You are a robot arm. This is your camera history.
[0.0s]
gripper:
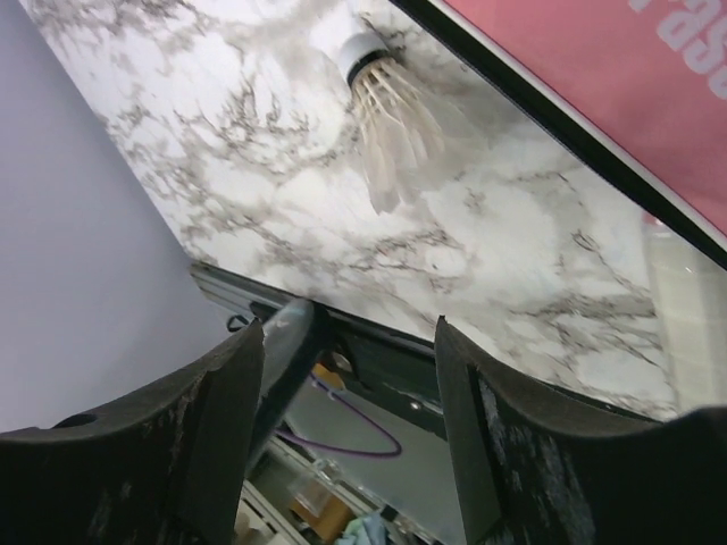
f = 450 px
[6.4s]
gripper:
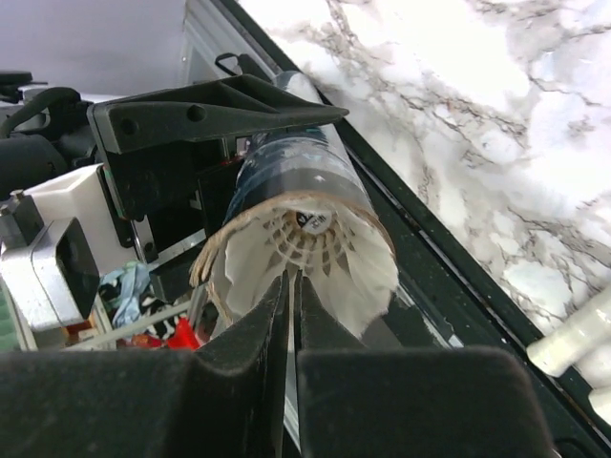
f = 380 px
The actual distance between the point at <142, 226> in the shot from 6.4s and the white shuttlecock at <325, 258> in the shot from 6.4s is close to 11.5 centimetres.
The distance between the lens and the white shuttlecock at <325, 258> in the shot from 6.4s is 16.2 centimetres.
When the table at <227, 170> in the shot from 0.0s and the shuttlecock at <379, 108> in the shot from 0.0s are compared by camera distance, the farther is the table.
